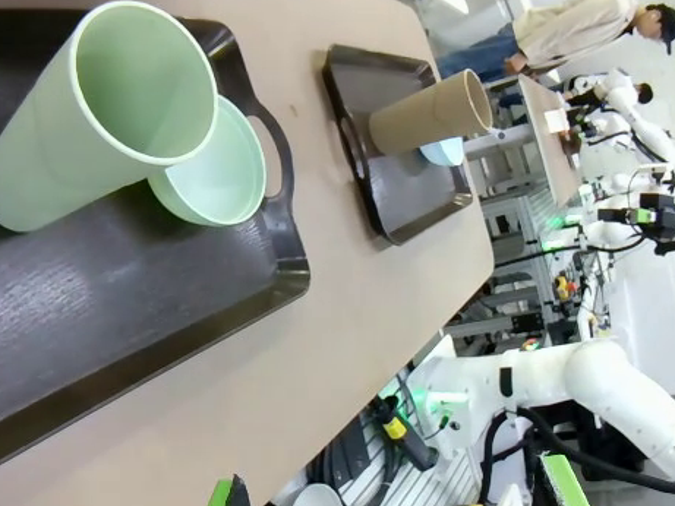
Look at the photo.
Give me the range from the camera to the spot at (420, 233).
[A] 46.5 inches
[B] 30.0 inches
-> B
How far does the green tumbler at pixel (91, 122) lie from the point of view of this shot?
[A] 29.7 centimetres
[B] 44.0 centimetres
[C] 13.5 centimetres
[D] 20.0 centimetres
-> D
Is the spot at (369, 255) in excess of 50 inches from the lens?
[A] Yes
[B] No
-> B
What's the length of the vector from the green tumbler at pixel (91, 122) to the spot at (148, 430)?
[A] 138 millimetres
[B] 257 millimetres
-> B
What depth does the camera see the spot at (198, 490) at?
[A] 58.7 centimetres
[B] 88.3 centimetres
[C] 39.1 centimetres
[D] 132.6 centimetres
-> C
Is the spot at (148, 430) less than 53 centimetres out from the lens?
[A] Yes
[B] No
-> A
